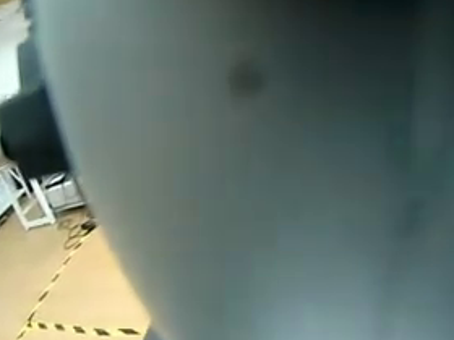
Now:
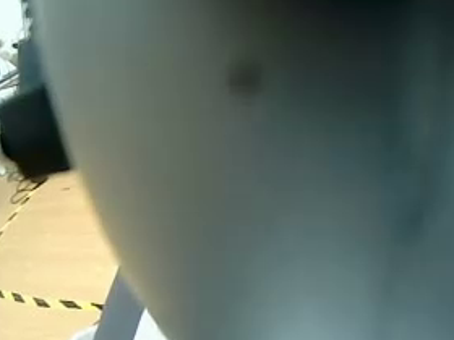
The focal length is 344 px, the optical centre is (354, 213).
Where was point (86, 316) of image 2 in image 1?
out of view
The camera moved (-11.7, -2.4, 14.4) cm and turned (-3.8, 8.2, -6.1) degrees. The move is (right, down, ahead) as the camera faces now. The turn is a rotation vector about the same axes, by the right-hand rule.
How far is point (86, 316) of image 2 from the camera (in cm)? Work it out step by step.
Match in image 1: out of view, so can't triangulate
Estimated depth ≈ 98.2 cm
